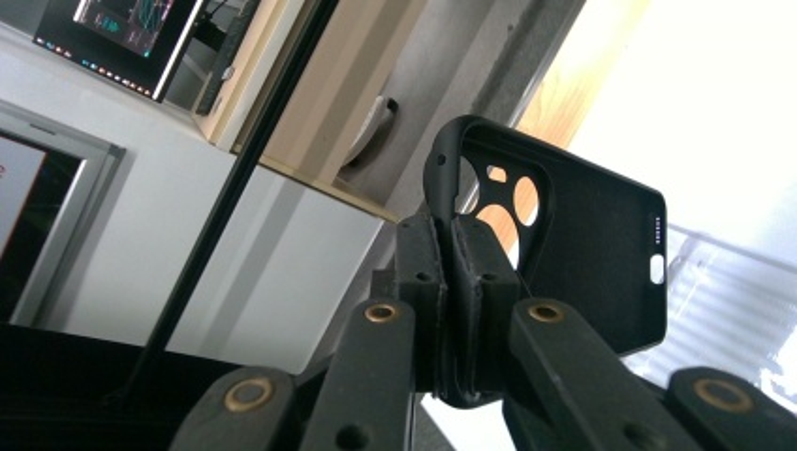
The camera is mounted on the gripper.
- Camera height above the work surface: 33.4 centimeters
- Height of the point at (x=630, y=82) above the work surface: 0.0 centimeters
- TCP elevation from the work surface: 25.3 centimeters
